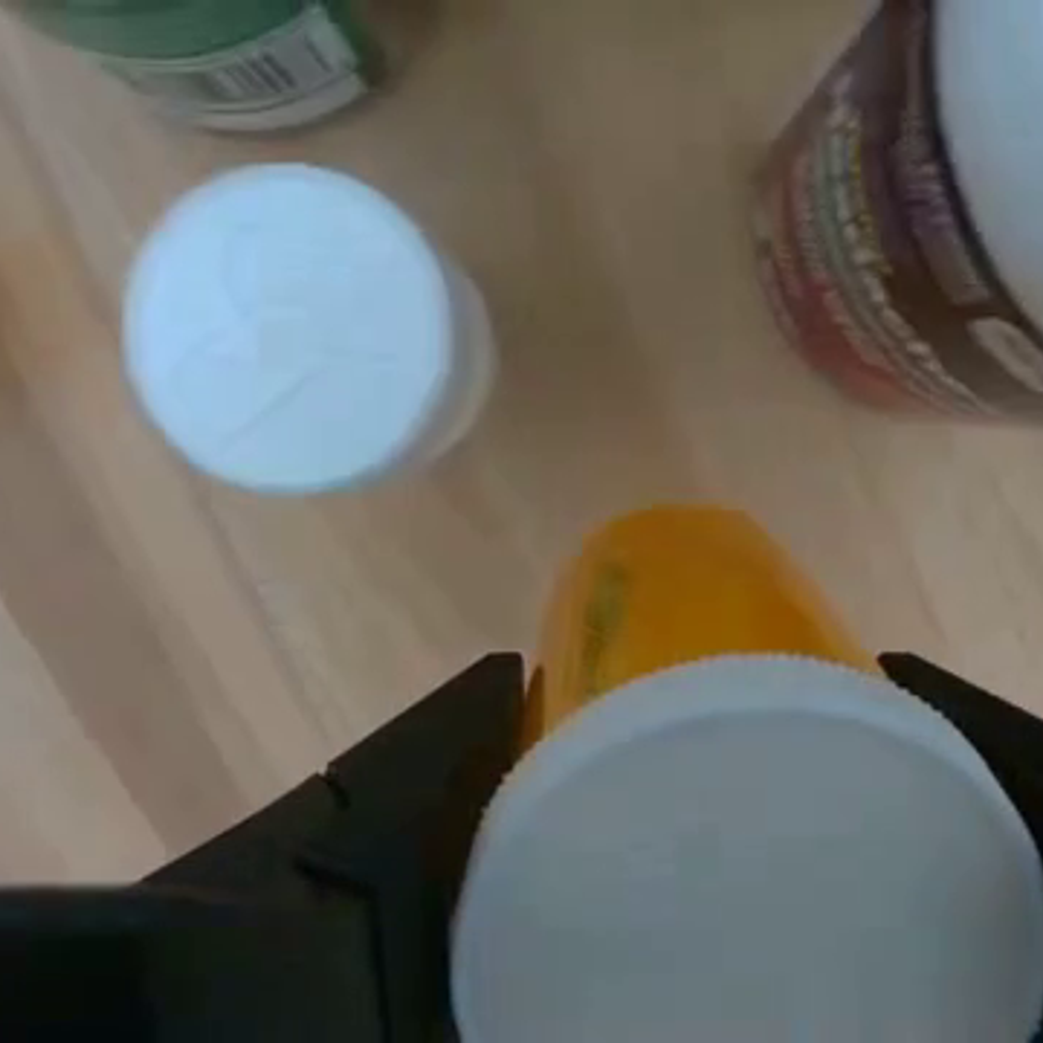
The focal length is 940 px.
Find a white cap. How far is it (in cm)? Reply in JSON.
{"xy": [754, 867], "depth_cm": 6.4}
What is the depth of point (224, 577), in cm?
21.0
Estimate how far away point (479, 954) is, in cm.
6.3
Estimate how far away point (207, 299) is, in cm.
9.5
